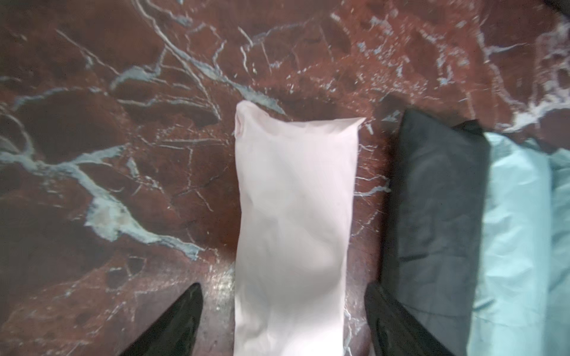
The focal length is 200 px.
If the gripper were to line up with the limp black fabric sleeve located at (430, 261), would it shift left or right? right
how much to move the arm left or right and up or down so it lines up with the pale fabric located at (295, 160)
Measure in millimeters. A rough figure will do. 6 mm right and 50 mm up
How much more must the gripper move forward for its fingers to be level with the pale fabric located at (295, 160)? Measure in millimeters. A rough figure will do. roughly 30 mm
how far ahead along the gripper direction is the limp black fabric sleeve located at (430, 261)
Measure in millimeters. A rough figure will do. roughly 31 mm
